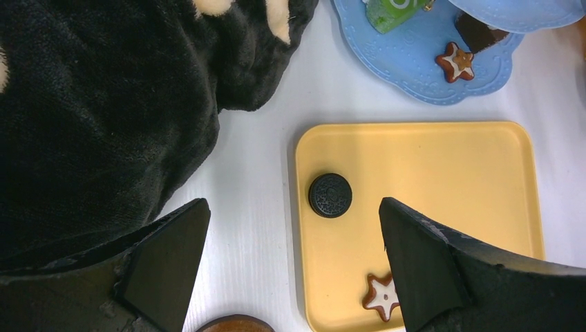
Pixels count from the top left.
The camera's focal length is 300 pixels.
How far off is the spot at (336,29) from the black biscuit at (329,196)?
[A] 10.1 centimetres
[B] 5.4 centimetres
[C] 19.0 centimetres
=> [C]
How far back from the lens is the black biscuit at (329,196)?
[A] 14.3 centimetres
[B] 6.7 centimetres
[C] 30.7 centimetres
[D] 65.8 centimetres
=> [C]
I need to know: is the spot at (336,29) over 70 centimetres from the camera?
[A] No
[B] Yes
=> [A]
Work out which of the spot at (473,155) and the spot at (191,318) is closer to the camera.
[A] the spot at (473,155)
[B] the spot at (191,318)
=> [B]
